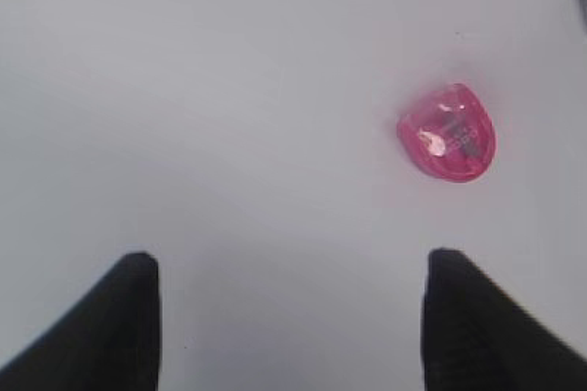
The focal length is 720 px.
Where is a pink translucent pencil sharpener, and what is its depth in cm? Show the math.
Position in the image: (445, 133)
Edge pixels: (423, 97), (476, 176)
Size in pixels = sqrt((476 - 423)^2 + (176 - 97)^2) = 95 px
Actual size: about 4.2 cm
Depth = focal length * actual size / size in pixels = 720 * 4.2 / 95 = 31.8 cm
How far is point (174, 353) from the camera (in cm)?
31.1
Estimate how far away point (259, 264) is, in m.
0.32
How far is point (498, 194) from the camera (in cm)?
33.7
